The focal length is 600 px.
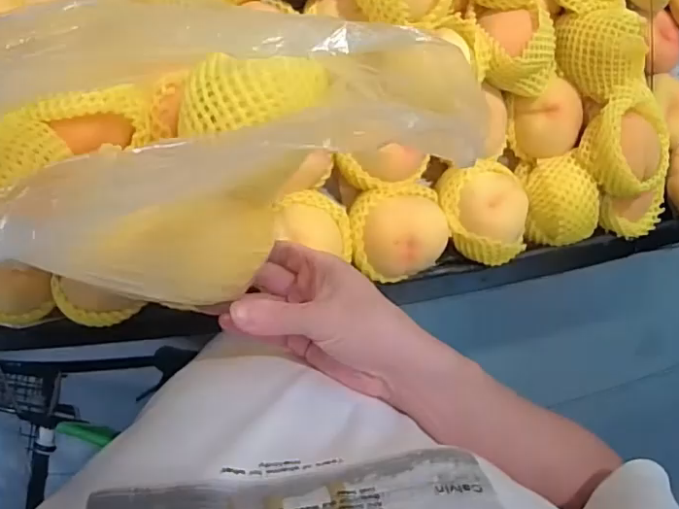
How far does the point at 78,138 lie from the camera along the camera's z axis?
33.2 centimetres

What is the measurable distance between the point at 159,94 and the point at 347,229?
21.8cm

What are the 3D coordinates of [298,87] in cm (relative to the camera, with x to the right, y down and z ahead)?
(-2.2, -9.4, 32.9)

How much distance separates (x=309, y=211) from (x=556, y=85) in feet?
0.86

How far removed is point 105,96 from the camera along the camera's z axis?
12.74 inches

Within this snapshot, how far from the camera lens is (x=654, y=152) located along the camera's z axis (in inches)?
19.97

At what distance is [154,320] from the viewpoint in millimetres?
688

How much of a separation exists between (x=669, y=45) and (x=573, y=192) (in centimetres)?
24.2

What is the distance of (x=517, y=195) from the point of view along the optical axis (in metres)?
0.55

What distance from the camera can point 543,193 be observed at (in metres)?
0.54

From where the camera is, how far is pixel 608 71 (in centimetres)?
49.2

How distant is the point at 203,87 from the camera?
1.054ft

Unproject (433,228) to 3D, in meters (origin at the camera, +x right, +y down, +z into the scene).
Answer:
(0.085, -0.021, 0.531)

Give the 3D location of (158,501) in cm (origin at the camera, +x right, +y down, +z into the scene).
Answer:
(-7.9, 11.9, 25.8)

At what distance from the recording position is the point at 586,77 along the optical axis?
20.11 inches
